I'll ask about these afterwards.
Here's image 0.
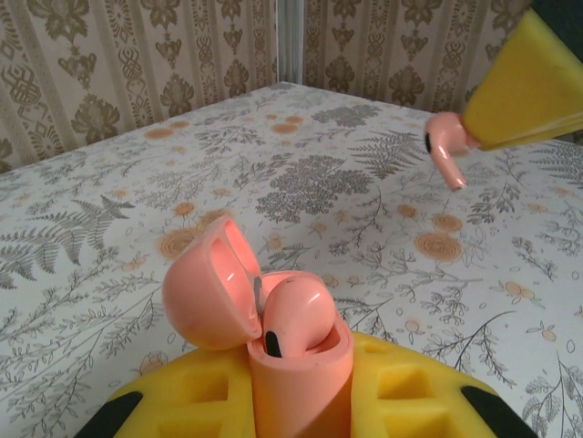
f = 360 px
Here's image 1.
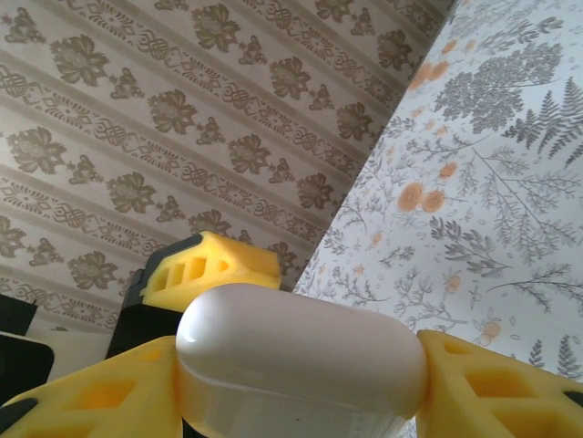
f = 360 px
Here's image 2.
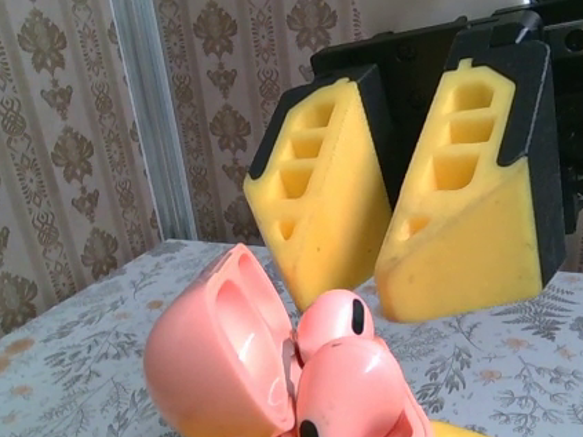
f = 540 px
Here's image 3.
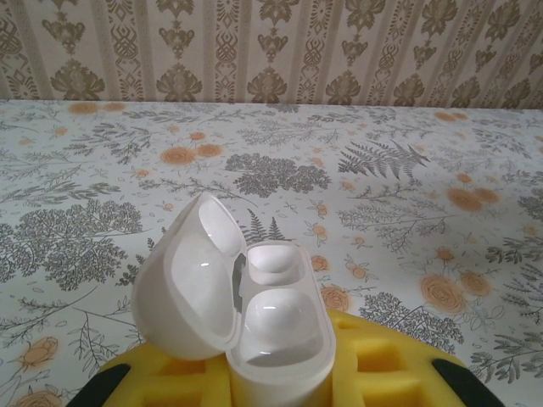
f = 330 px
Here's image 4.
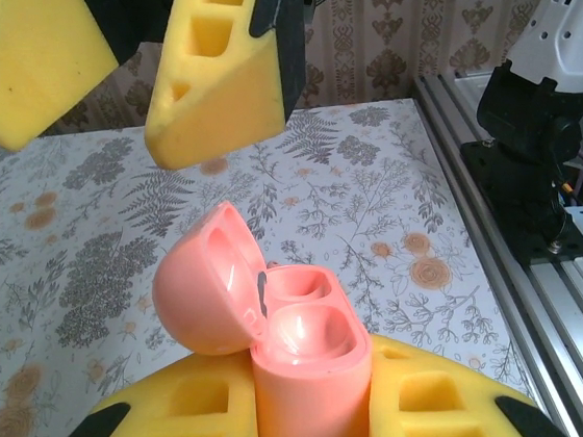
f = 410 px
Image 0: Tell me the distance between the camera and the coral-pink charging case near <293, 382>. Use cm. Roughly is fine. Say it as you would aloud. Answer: Six centimetres.
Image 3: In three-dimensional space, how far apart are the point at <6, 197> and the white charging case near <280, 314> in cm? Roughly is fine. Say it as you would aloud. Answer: Thirty-six centimetres.
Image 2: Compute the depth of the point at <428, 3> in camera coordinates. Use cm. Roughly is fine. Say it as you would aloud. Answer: Sixteen centimetres.
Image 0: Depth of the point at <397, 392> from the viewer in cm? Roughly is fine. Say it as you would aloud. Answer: Seven centimetres.
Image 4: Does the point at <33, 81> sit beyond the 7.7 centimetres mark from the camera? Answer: Yes.
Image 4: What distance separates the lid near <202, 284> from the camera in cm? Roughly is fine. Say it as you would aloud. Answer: Six centimetres.
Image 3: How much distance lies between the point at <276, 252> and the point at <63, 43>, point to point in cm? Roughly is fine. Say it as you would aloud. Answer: Fifty centimetres.
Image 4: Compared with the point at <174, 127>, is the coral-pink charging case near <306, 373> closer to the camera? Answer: Yes.
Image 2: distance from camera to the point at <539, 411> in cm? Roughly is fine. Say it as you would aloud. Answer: Thirty-nine centimetres.
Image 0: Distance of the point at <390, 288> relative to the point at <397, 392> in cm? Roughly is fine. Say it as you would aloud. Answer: Twenty-one centimetres.
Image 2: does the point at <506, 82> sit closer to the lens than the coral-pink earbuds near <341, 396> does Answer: No.
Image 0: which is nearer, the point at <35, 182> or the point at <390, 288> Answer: The point at <390, 288>.
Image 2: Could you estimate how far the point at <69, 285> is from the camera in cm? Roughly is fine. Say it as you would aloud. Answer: Seventy-one centimetres.
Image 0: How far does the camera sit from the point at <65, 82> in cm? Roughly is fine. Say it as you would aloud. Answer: Forty-four centimetres.
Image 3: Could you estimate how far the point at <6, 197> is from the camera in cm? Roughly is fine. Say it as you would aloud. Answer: Thirty-two centimetres.
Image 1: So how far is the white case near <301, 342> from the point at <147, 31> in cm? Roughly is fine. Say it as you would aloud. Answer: Fifty-seven centimetres.
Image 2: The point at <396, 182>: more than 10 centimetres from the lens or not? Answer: Yes.
